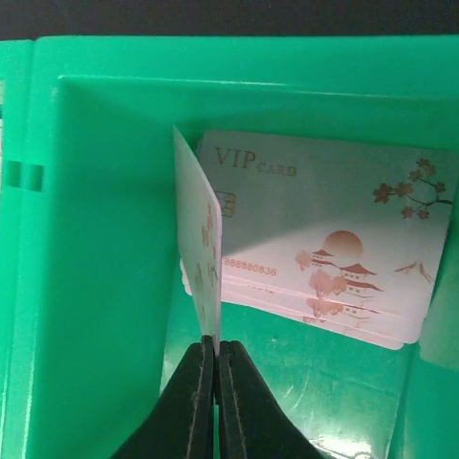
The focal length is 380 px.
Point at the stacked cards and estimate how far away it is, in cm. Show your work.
Pixel: (334, 238)
Edge pixels: (313, 324), (330, 141)
Apparent span = √((330 - 313)² + (324 - 141)²) = 184 px
Actual span ≈ 6.4 cm
Depth = focal length · actual span / apparent span = 380 · 6.4 / 184 = 13.2 cm
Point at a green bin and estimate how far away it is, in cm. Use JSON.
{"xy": [95, 191], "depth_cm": 10.8}
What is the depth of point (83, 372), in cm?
11.9
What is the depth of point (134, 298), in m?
0.14
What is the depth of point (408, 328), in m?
0.12
